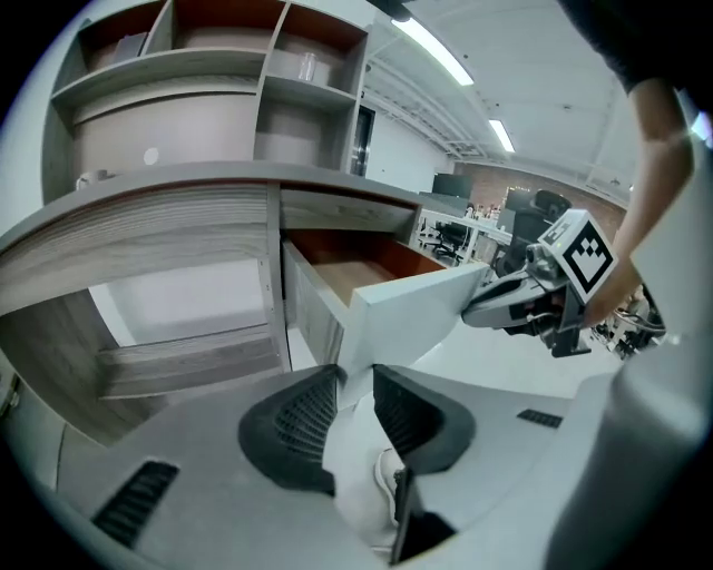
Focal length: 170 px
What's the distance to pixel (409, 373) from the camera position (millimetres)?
about 91 millimetres

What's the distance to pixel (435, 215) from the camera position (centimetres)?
about 213.7 centimetres

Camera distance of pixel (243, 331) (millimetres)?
about 447 millimetres

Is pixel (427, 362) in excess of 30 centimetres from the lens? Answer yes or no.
yes

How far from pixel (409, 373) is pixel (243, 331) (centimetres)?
about 52.5 centimetres

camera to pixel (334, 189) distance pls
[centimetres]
about 17.0 centimetres

